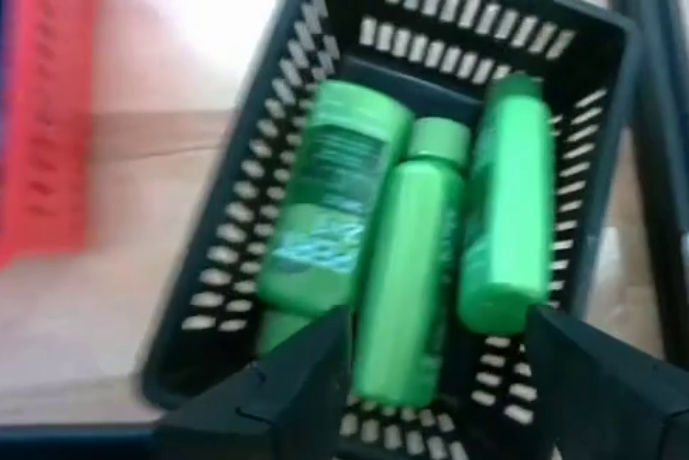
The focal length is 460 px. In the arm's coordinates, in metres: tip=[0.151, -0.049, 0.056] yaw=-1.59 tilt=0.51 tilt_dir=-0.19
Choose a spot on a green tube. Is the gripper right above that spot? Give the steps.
Green tube: at (402, 325)
Going straight down, the gripper lands at: (426, 328)
Offset right in the image ≈ -0.008 m
Offset up in the image ≈ 0.001 m
Image right, in the arm's axes = (cos(yaw), sin(yaw)) = (cos(-1.59), sin(-1.59)) = (-0.019, -1.000)
Image up, in the arm's axes = (-sin(yaw), cos(yaw)) = (1.000, -0.019)
Move = offset right × image right + offset up × image up = -0.008 × (-0.019, -1.000) + 0.001 × (1.000, -0.019) = (0.001, 0.008) m
Goal = tip + move = (0.151, -0.049) + (0.001, 0.008) = (0.152, -0.041) m
Distance to move = √(0.001² + 0.008²) = 0.008 m
Lined up (within 0.02 m)? 0.008 < 0.02, so yes
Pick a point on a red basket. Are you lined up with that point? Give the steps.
Red basket: at (38, 199)
Going straight down, the gripper lands at: (426, 328)
Offset right in the image ≈ -0.122 m
Offset up in the image ≈ 0.039 m
Image right, in the arm's axes = (cos(yaw), sin(yaw)) = (cos(-1.59), sin(-1.59)) = (-0.019, -1.000)
Image up, in the arm's axes = (-sin(yaw), cos(yaw)) = (1.000, -0.019)
Move = offset right × image right + offset up × image up = -0.122 × (-0.019, -1.000) + 0.039 × (1.000, -0.019) = (0.041, 0.121) m
Goal = tip + move = (0.151, -0.049) + (0.041, 0.121) = (0.192, 0.072) m
Distance to move = √(0.041² + 0.121²) = 0.128 m
Lined up (within 0.02 m)? 0.128 ≥ 0.02, so no
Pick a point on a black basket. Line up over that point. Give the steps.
Black basket: at (424, 50)
Going straight down, the gripper lands at: (426, 328)
Offset right in the image ≈ 0.001 m
Offset up in the image ≈ 0.106 m
Image right, in the arm's axes = (cos(yaw), sin(yaw)) = (cos(-1.59), sin(-1.59)) = (-0.019, -1.000)
Image up, in the arm's axes = (-sin(yaw), cos(yaw)) = (1.000, -0.019)
Move = offset right × image right + offset up × image up = 0.001 × (-0.019, -1.000) + 0.106 × (1.000, -0.019) = (0.106, -0.003) m
Goal = tip + move = (0.151, -0.049) + (0.106, -0.003) = (0.257, -0.052) m
Distance to move = √(0.106² + (-0.003)²) = 0.106 m
Lined up before moving (within 0.02 m)? 0.106 ≥ 0.02, so no
